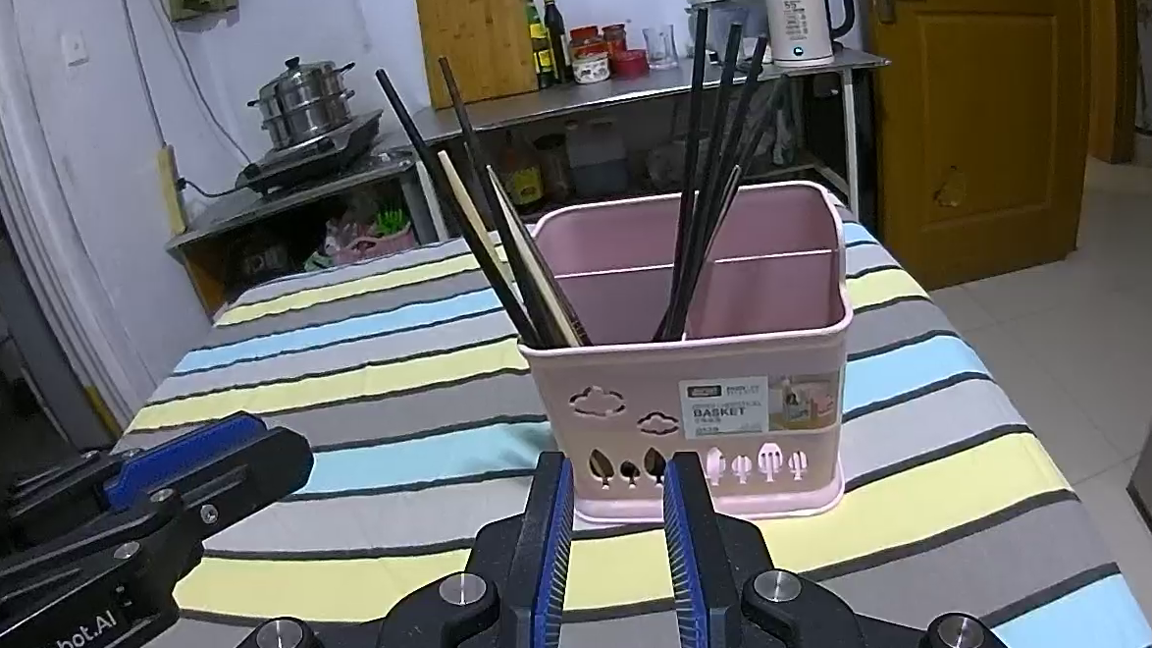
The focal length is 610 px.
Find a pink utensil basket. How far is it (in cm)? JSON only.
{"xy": [697, 408], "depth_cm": 26.6}
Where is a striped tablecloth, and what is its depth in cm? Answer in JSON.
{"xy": [383, 369], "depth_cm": 48.6}
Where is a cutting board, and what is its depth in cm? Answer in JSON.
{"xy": [466, 21], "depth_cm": 149.6}
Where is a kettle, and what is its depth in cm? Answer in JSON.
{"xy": [805, 16], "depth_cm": 116.5}
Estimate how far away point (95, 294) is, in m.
1.028
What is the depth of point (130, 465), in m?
0.137
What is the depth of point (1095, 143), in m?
2.259
